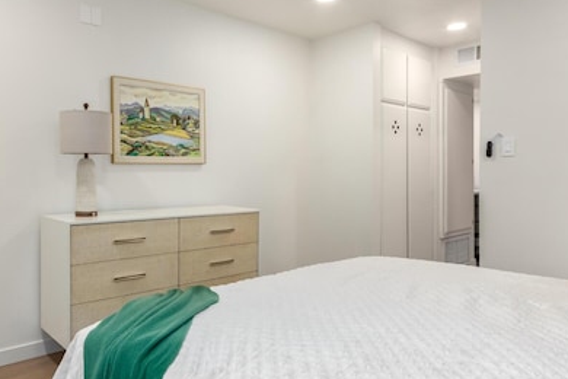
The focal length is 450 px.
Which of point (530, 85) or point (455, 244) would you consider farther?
point (455, 244)

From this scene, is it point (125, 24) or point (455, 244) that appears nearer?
point (125, 24)

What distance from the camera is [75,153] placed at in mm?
2454

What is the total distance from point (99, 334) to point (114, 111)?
1926 mm

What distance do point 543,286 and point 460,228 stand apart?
317 centimetres

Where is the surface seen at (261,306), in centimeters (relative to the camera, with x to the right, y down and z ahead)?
(-8, 38, 146)

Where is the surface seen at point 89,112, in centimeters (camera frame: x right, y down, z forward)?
(-106, -42, 233)

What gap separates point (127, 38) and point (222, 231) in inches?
56.4

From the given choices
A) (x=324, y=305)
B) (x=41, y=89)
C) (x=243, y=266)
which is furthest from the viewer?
(x=243, y=266)

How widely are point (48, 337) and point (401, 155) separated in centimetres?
317

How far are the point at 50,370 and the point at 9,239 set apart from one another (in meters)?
0.77

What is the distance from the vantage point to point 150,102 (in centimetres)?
299

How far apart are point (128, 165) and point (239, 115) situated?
3.63 feet

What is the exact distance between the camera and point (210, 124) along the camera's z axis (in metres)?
3.45

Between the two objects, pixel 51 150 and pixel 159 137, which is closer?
pixel 51 150

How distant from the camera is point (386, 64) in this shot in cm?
402

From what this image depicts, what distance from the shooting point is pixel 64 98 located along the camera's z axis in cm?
259

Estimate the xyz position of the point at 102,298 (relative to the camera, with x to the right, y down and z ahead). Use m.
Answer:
(-0.97, 0.58, 2.30)

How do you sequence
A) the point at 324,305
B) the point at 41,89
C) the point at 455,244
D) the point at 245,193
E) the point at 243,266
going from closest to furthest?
the point at 324,305
the point at 41,89
the point at 243,266
the point at 245,193
the point at 455,244

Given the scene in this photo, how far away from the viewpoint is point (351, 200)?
4017mm

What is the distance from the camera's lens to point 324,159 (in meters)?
4.23

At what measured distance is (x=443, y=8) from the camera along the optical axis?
11.9 ft

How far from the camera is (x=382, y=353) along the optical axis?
1118 mm
